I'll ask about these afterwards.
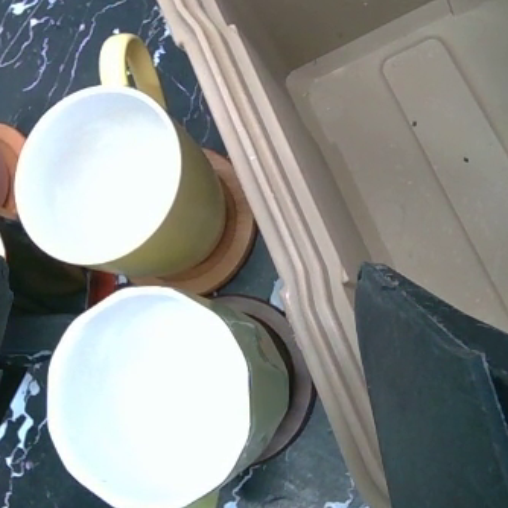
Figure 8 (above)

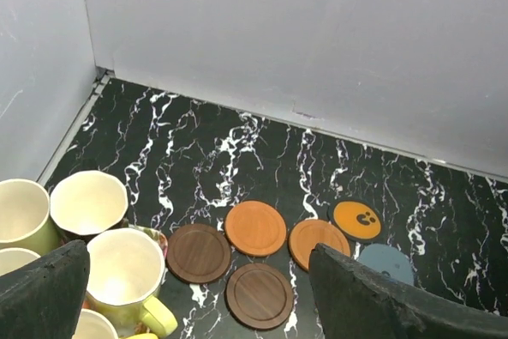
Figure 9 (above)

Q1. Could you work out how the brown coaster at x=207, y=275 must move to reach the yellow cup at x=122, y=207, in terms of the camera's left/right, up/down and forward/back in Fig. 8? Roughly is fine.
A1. left 1 in; up 2 in; back 3 in

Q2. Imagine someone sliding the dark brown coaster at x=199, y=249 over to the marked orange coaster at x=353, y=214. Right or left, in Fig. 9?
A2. right

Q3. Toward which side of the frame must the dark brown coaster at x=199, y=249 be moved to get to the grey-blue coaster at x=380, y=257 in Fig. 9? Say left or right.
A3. right

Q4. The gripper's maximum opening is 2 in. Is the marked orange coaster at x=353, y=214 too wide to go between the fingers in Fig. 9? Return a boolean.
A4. true

